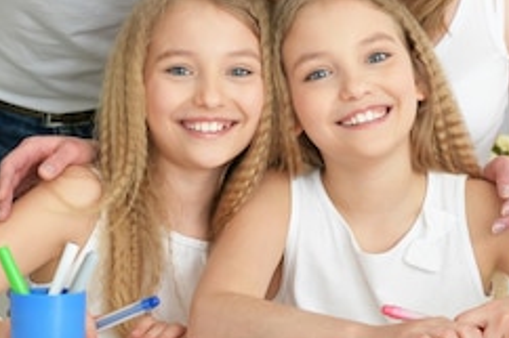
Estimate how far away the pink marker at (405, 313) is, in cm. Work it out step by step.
Edge pixels: (380, 307), (424, 317)
Actual size parallel to the image plane ≈ 4.2 cm
Size in the image = √((424 - 380)² + (317 - 307)²) = 45 px
Focal length ≈ 1760 px
Depth = focal length × actual size / size in the image = 1760 × 4.2 / 45 = 164.3 cm
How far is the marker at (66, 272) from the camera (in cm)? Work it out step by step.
Edge pixels: (75, 243), (54, 294)
Actual size parallel to the image plane ≈ 4.4 cm
Size in the image = √((75 - 54)² + (294 - 243)²) = 55 px
Depth = focal length × actual size / size in the image = 1760 × 4.4 / 55 = 140.8 cm
